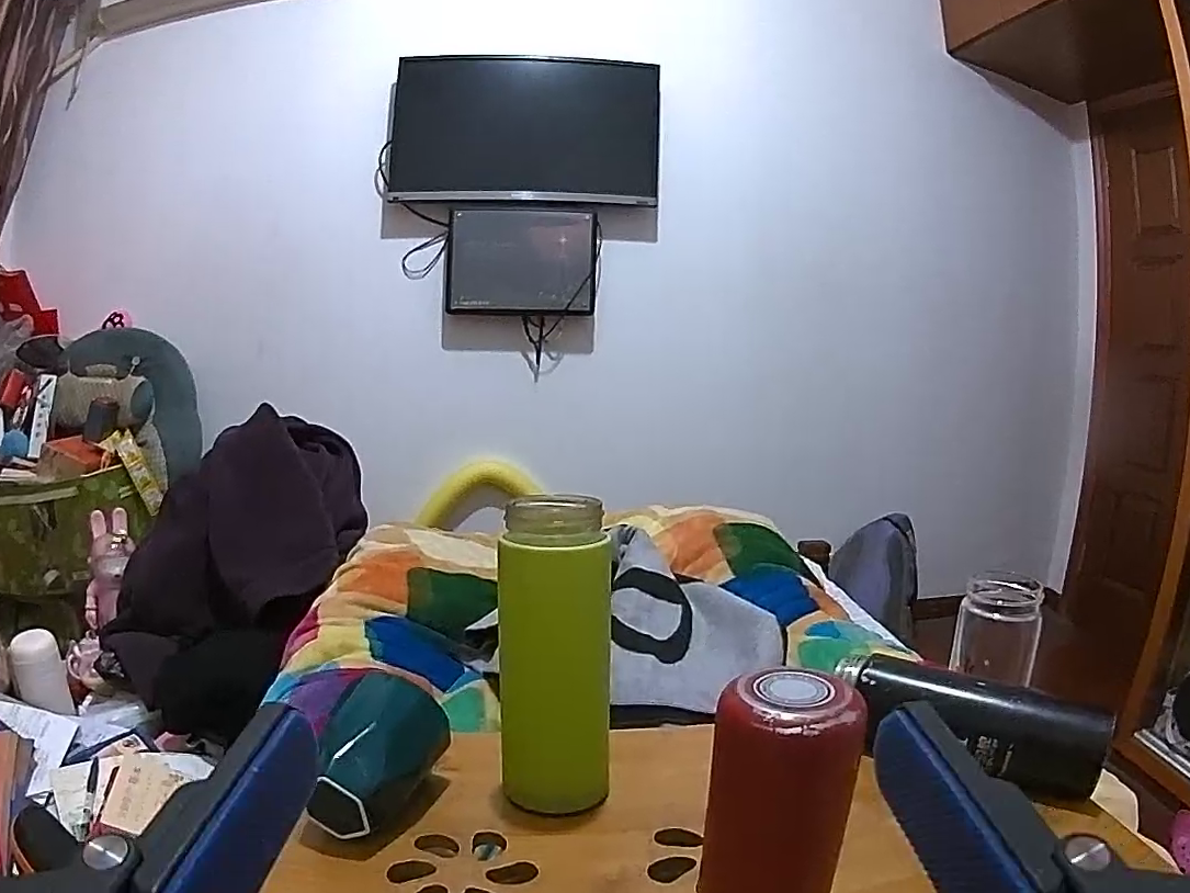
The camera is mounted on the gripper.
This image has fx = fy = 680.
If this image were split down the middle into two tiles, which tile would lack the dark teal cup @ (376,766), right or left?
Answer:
right
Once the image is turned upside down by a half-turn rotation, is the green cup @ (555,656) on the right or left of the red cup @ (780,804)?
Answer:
right
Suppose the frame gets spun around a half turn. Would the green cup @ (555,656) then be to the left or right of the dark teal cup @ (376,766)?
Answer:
left
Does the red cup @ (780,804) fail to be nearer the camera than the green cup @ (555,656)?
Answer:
no
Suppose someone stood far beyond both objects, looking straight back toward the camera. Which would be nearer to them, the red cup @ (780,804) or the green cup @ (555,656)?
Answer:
the green cup
